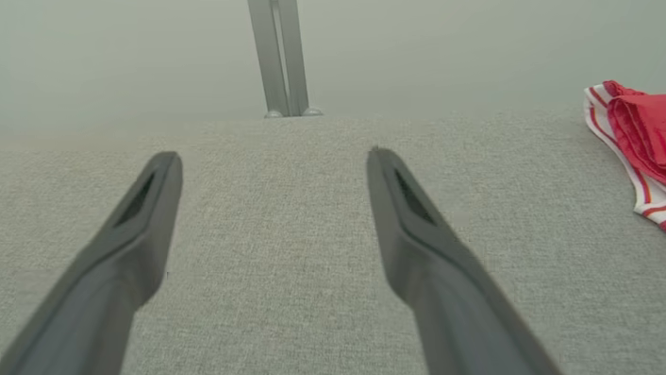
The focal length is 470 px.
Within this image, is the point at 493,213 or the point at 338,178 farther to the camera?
the point at 338,178

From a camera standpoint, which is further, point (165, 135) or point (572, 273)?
point (165, 135)

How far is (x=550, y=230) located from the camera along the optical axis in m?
0.319

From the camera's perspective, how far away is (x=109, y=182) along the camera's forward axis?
1.341ft

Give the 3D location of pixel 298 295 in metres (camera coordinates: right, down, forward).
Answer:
(-0.021, 0.063, 0.285)

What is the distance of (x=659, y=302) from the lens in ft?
0.892

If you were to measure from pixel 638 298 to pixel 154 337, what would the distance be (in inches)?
10.24

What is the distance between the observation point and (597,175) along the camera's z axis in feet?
1.206

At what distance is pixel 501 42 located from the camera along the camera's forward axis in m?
0.735

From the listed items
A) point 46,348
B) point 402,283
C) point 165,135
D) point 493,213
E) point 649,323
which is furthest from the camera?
point 165,135

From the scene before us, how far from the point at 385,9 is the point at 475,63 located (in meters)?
0.166

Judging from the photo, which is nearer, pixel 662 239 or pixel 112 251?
pixel 112 251

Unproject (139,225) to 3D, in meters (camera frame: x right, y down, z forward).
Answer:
(-0.035, 0.007, 0.082)

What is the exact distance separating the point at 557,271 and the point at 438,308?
9.36 inches

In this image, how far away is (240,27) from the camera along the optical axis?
75.4cm

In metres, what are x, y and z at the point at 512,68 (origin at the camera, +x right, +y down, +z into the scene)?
(0.277, -0.187, 0.758)

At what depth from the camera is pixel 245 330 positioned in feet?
0.877

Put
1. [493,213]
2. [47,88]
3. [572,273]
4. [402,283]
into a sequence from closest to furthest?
[402,283]
[572,273]
[493,213]
[47,88]

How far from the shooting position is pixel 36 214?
1.222 ft

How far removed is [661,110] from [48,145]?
1.894ft

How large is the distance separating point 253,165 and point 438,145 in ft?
0.527

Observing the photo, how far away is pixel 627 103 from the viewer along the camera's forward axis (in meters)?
0.374

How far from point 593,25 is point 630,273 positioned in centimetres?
55.1
